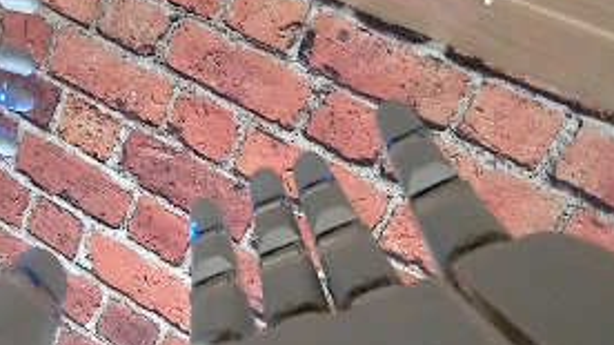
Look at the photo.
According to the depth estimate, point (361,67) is 22.8 inches from the camera.
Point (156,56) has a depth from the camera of 23.8 inches.
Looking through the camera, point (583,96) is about 21.2 inches away.
